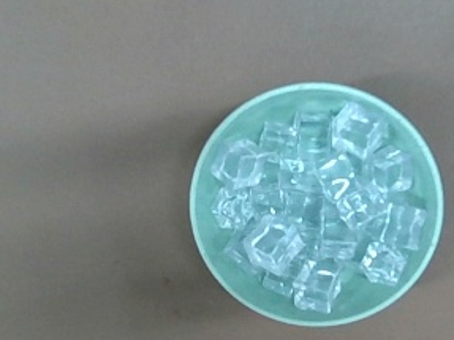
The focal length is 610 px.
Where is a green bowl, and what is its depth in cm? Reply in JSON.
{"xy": [364, 299], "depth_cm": 34.4}
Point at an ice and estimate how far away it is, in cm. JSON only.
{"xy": [356, 127], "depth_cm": 32.0}
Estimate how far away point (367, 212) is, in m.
0.332
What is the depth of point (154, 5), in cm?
35.1
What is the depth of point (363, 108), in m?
0.313
